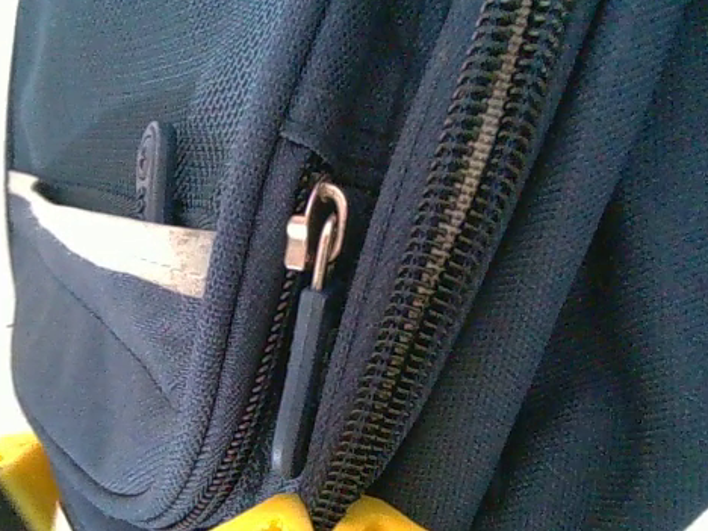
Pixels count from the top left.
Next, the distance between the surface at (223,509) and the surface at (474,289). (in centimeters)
6.2

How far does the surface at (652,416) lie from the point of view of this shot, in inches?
3.5

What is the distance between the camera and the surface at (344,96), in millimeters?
85

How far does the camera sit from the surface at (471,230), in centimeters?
7.7

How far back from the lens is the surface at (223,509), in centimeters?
10.4

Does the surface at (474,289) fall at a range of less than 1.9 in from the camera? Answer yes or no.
no

